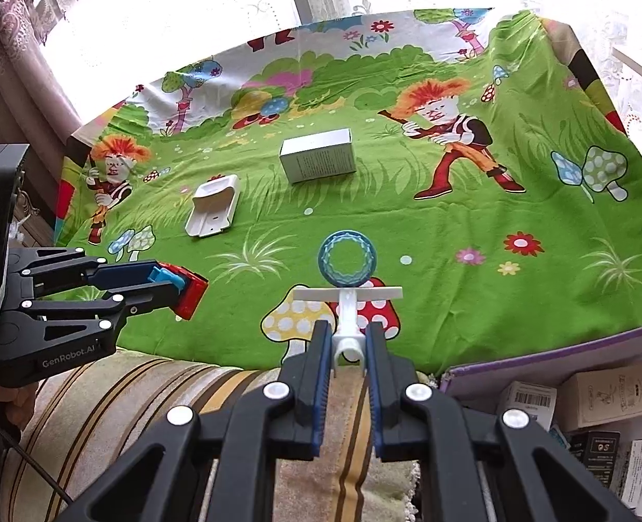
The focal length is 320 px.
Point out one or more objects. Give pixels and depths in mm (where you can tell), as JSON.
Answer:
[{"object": "toy basketball hoop", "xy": [348, 277]}, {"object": "toy truck", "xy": [185, 287], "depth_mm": 223}, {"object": "white box", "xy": [318, 155], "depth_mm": 348}, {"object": "striped cushion", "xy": [138, 417], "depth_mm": 160}, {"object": "white plastic holder", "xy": [213, 207], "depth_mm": 388}]

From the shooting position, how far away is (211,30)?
0.56 m

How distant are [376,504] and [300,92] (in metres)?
0.60

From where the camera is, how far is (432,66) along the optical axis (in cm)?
43.4

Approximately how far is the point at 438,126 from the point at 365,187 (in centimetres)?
15.3

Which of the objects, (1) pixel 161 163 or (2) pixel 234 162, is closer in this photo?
(2) pixel 234 162

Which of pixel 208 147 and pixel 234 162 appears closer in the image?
pixel 234 162

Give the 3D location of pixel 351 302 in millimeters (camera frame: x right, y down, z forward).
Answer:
(13, 18, 139)

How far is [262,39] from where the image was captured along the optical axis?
0.55m

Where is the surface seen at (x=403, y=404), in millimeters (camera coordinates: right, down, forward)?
(21, 37, 75)

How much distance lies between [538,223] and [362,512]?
0.888 feet

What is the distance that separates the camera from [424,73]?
0.44 meters

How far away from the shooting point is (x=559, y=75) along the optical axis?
0.24 m

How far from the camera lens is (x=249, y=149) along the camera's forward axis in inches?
18.95

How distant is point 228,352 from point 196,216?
7.89 inches

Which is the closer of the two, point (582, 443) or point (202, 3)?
point (582, 443)

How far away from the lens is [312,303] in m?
0.27

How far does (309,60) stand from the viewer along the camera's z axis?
531 millimetres
